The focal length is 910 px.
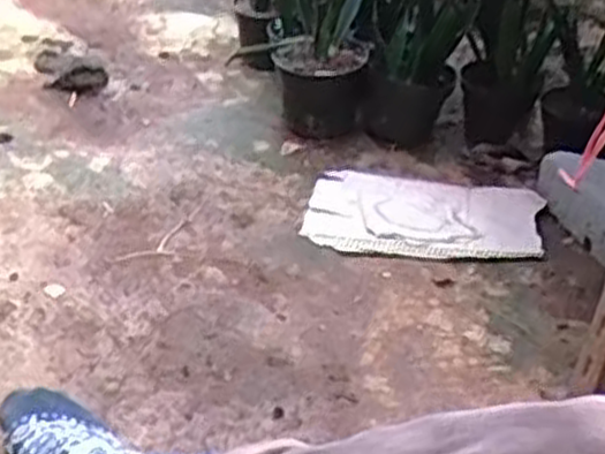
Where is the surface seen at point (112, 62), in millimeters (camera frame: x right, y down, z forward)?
(-329, -285, 1596)

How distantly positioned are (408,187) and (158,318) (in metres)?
0.434

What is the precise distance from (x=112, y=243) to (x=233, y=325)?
221 mm

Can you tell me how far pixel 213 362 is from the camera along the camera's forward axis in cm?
96.5

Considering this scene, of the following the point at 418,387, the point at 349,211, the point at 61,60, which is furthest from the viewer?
the point at 61,60

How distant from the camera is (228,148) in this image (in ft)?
4.445

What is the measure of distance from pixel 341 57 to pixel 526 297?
47.8 cm

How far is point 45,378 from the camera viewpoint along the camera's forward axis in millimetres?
944

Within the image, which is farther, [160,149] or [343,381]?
[160,149]

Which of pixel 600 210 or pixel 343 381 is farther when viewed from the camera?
pixel 600 210

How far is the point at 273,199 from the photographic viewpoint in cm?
124.2

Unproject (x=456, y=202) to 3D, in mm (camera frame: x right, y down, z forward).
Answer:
(212, -34, 1244)

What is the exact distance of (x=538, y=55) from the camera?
1.326 metres

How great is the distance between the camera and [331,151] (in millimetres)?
1355

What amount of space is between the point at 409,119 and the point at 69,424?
75.5 centimetres

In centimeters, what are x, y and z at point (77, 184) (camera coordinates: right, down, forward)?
(-30.5, -5.7, 125.4)

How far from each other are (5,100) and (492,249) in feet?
2.602

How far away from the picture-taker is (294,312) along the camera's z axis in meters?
1.042

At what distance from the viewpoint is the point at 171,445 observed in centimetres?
87.2

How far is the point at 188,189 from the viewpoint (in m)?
1.252

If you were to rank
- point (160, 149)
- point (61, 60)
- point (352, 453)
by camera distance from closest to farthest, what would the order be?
point (352, 453), point (160, 149), point (61, 60)

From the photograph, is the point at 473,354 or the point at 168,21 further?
the point at 168,21

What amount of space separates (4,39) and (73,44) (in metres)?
0.121
